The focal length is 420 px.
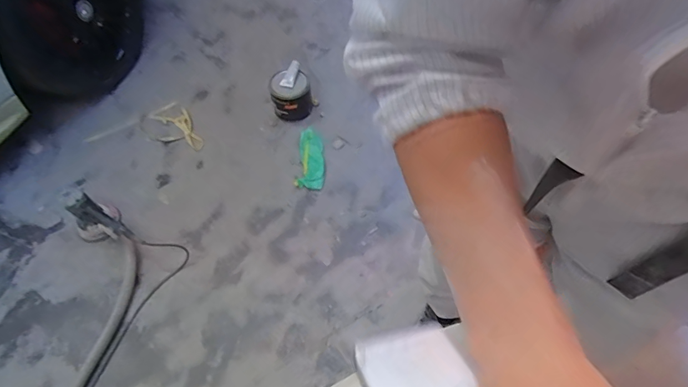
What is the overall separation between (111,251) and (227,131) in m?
0.565

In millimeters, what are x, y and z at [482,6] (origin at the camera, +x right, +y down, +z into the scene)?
(82, -111, 252)

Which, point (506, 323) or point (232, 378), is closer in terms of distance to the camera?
point (506, 323)

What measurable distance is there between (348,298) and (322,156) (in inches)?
20.52

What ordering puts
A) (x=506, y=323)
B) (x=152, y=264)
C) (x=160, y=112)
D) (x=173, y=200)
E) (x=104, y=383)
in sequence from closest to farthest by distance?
(x=506, y=323) < (x=104, y=383) < (x=152, y=264) < (x=173, y=200) < (x=160, y=112)

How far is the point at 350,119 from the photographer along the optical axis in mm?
1652

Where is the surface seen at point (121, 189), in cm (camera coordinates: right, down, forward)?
(-76.0, -1.2, 144.5)

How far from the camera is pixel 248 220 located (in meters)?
1.433

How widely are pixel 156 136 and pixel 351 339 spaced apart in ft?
3.404

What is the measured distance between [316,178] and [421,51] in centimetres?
120.7

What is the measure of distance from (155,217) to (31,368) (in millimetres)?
527

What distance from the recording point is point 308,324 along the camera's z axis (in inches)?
48.72

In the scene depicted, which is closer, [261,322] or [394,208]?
[261,322]

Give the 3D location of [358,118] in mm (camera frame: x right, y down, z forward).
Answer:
(56, -297, 1673)

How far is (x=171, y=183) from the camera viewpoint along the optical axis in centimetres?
148.5

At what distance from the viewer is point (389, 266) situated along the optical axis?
133.3cm

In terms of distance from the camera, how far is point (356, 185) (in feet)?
4.891

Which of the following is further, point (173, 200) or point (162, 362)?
point (173, 200)

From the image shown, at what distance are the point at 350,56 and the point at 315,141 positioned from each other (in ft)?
4.155

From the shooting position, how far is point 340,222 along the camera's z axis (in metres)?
1.417

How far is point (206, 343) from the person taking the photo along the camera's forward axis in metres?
1.184

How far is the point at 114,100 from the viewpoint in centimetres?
162.8

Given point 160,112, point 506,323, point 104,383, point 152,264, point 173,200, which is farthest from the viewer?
point 160,112
